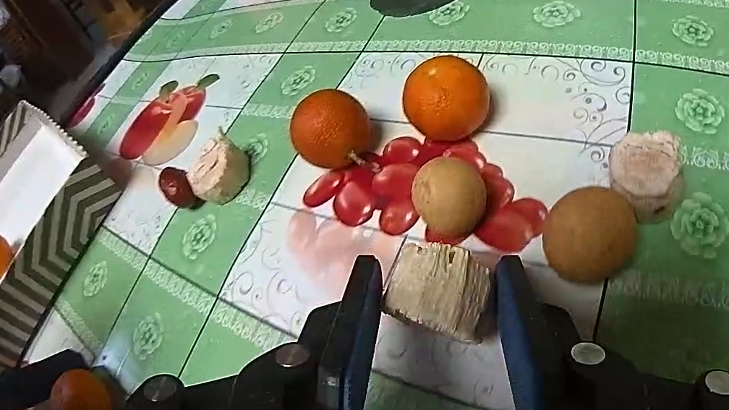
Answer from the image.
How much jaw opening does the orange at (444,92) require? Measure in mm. 32
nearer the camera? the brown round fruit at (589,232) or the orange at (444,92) brown round fruit
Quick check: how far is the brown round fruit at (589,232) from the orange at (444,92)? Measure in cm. 7.3
